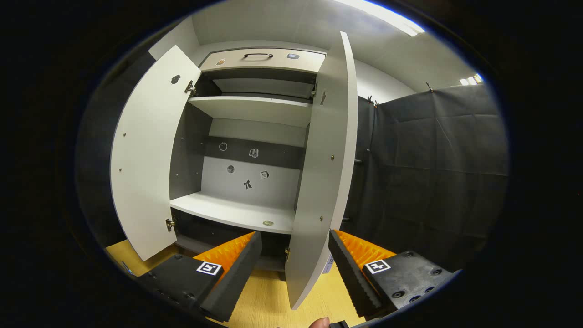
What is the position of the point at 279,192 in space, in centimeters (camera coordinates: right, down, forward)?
(-6.3, 14.3, 71.3)

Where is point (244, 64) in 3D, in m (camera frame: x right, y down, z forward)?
(-0.176, -0.431, 0.386)

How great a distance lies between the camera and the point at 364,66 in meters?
1.213

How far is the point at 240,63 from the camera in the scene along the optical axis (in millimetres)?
384

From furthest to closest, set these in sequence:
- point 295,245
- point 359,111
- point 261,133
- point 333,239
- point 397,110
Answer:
point 359,111 → point 397,110 → point 261,133 → point 295,245 → point 333,239

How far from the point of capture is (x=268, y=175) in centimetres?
70.5

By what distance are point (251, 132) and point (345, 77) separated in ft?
1.948

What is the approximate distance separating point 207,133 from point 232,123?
0.147 meters

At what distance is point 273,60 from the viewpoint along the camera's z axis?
0.397m

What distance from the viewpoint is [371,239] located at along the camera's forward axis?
868 millimetres

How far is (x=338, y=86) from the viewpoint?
0.199 m

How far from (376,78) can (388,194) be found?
4.954 feet

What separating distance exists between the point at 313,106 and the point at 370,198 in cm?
93.8

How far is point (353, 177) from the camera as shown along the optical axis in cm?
107.9

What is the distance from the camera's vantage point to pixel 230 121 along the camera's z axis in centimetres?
67.2

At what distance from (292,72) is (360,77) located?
50.47 inches

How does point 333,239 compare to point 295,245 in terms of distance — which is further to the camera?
point 295,245

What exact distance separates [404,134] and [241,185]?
113.1 cm

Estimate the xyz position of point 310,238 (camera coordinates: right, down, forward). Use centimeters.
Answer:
(3.1, 14.0, 22.4)

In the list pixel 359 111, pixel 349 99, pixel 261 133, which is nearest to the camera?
pixel 349 99

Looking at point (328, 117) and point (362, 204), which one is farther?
point (362, 204)

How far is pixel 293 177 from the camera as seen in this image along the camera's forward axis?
718 mm

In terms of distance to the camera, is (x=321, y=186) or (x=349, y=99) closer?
(x=349, y=99)
